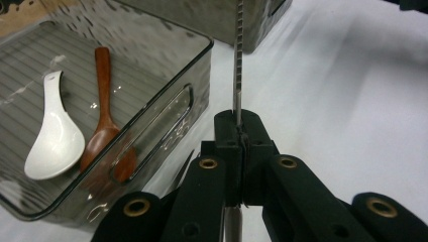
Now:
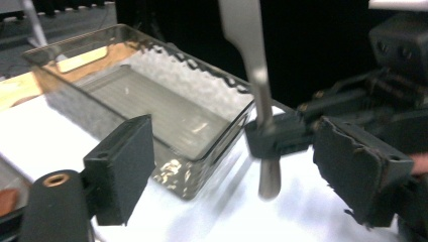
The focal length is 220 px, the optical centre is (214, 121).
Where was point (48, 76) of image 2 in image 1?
out of view
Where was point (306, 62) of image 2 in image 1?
out of view
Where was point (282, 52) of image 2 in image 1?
out of view
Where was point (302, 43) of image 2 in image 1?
out of view
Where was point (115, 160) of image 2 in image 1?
on the gripper
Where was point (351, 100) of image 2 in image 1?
out of view
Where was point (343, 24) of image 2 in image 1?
out of view
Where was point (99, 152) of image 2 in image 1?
on the gripper
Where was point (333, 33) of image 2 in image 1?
out of view
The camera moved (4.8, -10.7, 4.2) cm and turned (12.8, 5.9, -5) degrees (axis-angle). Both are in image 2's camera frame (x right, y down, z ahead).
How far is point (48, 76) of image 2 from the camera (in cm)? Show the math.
In image 1: out of view, so can't triangulate
Estimated depth ≈ 25.2 cm
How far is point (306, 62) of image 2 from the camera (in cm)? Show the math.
In image 1: out of view, so can't triangulate
Estimated depth ≈ 65.5 cm
